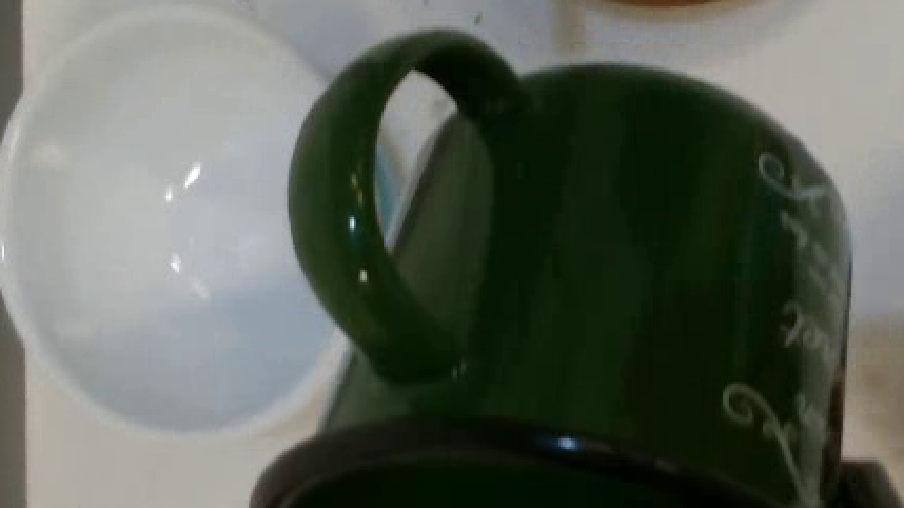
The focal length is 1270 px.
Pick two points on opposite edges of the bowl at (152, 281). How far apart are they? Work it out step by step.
True size: about 14.1 cm
Edge pixels: (145, 11), (181, 433)
Size in pixels = sqrt((181 - 145)^2 + (433 - 11)^2) = 424 px
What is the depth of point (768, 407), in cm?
14.2
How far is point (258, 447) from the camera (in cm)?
49.5
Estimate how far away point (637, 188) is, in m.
0.15
